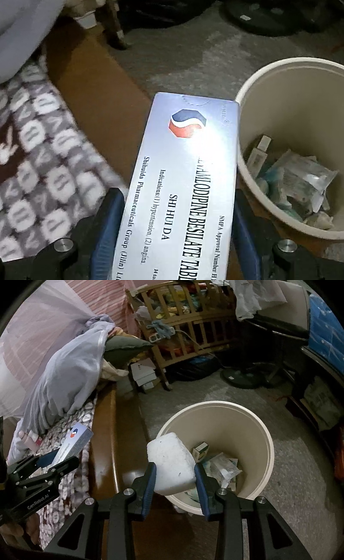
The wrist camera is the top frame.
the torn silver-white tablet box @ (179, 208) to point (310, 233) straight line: 198 mm
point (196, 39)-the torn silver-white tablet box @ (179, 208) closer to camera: The torn silver-white tablet box @ (179, 208)
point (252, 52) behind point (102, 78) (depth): 641 mm
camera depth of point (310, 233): 230 mm
